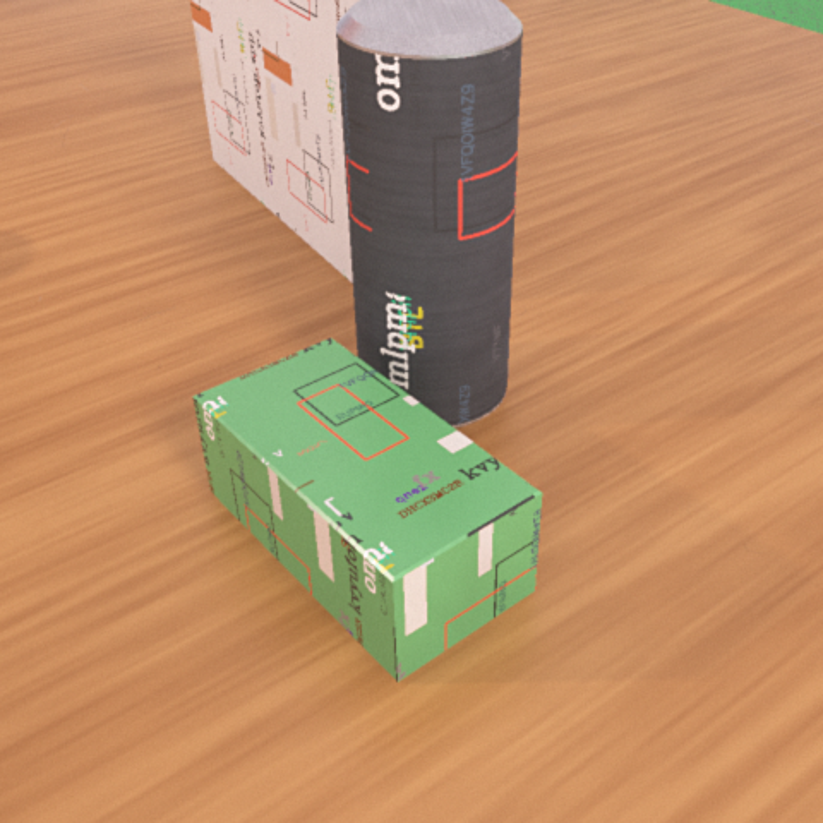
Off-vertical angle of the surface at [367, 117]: 0 deg
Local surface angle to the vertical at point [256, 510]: 0 deg
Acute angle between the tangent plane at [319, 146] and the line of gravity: 0 deg
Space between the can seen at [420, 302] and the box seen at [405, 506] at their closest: 0.013 m
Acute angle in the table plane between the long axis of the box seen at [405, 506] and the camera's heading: 37 deg
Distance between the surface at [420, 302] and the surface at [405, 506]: 0.078 m
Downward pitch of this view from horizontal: 37 deg
